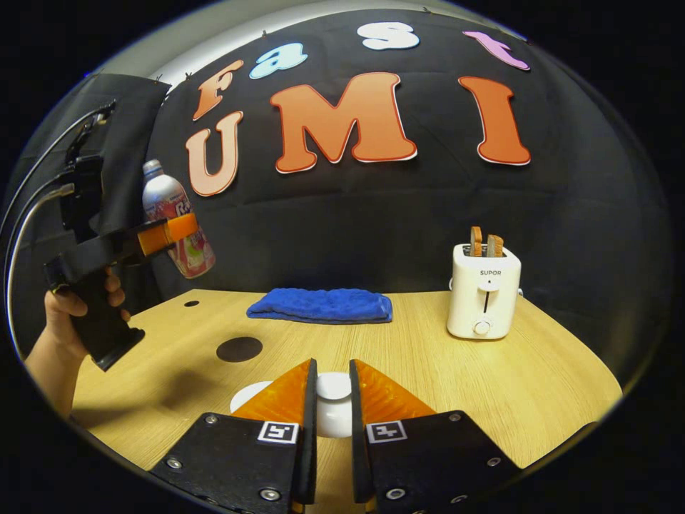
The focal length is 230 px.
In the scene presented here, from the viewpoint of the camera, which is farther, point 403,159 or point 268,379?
point 403,159

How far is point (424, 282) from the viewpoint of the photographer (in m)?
0.577

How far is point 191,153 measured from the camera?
66.2 cm

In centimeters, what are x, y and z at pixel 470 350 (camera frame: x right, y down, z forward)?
(22.0, 17.6, 31.3)

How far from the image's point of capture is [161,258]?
76.7cm

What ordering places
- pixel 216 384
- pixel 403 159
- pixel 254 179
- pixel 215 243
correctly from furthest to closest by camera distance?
1. pixel 215 243
2. pixel 254 179
3. pixel 403 159
4. pixel 216 384

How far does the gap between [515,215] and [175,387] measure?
797mm

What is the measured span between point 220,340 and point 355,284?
1.273 ft

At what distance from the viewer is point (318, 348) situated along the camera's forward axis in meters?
0.389

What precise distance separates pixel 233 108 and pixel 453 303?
0.913 m

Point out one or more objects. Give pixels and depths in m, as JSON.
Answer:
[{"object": "white lid knob", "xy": [334, 385], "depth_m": 0.113}]

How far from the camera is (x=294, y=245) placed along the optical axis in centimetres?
63.6

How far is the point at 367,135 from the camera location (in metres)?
0.480

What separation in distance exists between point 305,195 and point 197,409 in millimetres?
584

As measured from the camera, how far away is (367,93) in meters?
0.435

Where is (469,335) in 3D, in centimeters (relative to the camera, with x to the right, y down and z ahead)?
(22.5, 15.4, 33.5)

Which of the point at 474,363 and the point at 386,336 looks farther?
the point at 386,336

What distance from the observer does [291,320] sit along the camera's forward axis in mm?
511
